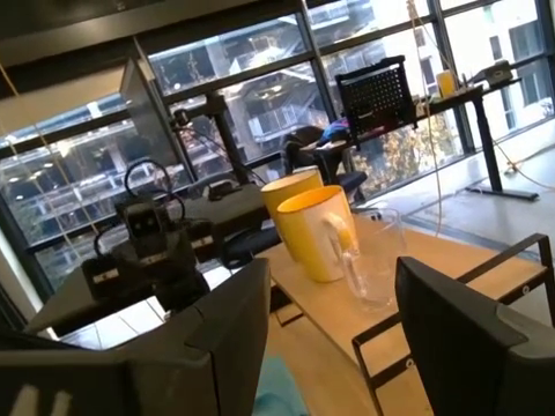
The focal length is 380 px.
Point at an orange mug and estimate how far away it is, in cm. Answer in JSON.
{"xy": [312, 237], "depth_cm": 43.9}
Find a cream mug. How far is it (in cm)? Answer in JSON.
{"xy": [288, 183], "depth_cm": 53.8}
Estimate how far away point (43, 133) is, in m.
3.222
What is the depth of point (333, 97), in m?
4.033
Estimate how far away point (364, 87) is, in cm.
241.8
